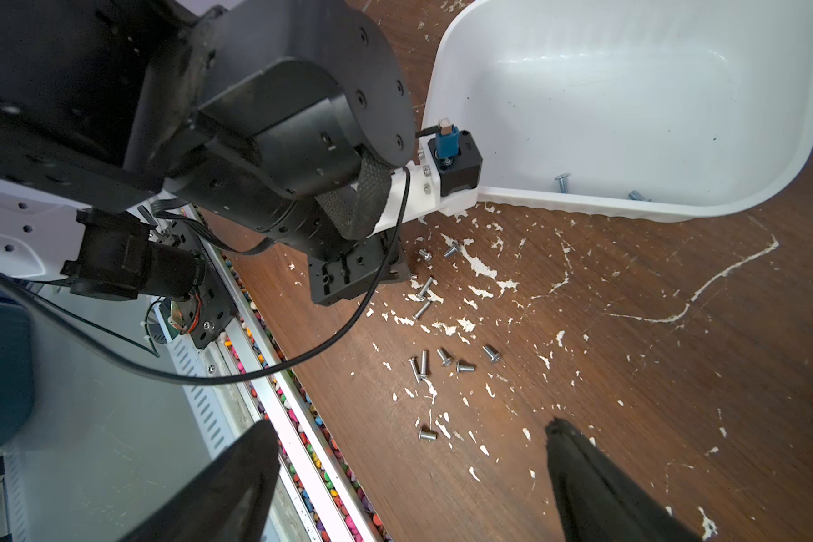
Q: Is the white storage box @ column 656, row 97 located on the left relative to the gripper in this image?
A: no
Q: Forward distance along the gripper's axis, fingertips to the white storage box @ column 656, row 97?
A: Around 238 mm forward.
